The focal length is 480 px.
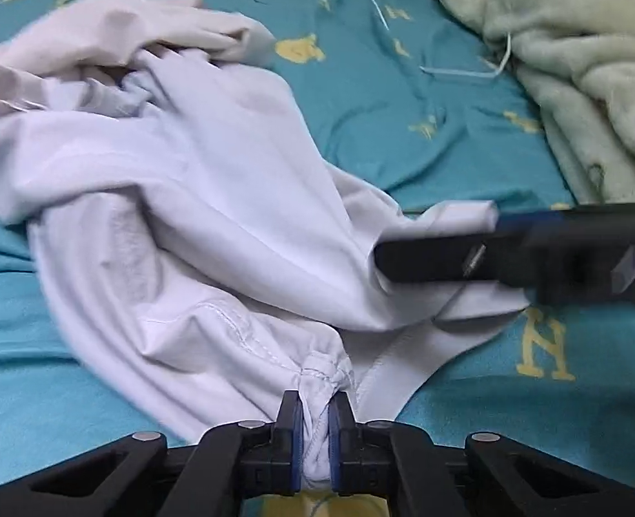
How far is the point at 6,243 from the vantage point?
0.810 ft

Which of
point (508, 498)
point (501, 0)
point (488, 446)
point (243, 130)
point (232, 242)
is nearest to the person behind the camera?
point (508, 498)

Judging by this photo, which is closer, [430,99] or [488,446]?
[488,446]

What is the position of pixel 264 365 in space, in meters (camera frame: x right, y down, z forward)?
(-0.020, 0.041, 0.185)

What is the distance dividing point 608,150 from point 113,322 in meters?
0.433

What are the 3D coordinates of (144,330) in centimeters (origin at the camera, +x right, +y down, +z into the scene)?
(-7.5, 3.0, 20.1)

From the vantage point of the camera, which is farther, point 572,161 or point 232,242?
point 572,161

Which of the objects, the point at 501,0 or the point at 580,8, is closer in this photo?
the point at 580,8

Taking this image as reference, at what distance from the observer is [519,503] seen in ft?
0.218

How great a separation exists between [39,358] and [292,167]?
164 mm

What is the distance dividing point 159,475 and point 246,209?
0.525 ft

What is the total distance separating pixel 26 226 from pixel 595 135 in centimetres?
48.5

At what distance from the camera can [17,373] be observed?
20.6 centimetres

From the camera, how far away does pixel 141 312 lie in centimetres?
20.5

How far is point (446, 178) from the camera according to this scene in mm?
415

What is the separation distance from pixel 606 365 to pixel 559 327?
4.2 centimetres

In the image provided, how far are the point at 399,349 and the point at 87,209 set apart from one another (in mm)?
157

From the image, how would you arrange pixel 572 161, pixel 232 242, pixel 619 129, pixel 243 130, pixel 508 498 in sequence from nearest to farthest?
pixel 508 498
pixel 232 242
pixel 243 130
pixel 619 129
pixel 572 161

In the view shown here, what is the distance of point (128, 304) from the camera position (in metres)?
0.203

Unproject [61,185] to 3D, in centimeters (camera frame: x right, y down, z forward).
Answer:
(-12.7, -3.8, 21.8)

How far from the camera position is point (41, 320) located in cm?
22.6

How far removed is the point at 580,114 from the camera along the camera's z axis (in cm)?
43.9

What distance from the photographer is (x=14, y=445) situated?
183 mm
